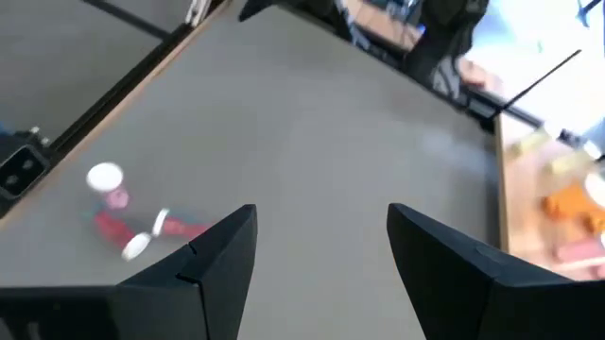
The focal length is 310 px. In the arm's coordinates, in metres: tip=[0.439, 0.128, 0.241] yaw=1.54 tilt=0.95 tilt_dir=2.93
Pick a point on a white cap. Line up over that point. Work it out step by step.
White cap: pixel (106, 175)
Going straight down, the gripper lands at: (251, 312)
Error right in the image ≈ -0.146 m
Error up in the image ≈ 0.098 m
Image right, in the arm's axes = (cos(yaw), sin(yaw)) = (cos(1.54), sin(1.54)) = (0.031, 1.000)
Image up, in the arm's axes = (-sin(yaw), cos(yaw)) = (-1.000, 0.031)
Move = error right * image right + error up * image up = -0.146 * (0.031, 1.000) + 0.098 * (-1.000, 0.031) = (-0.103, -0.143) m
Target = tip + move = (0.439, 0.128) + (-0.103, -0.143) = (0.336, -0.015) m
Distance to move = sqrt((-0.103)^2 + (-0.143)^2) = 0.176 m
Already lined up (within 0.02 m)? 0.176 >= 0.02, so no
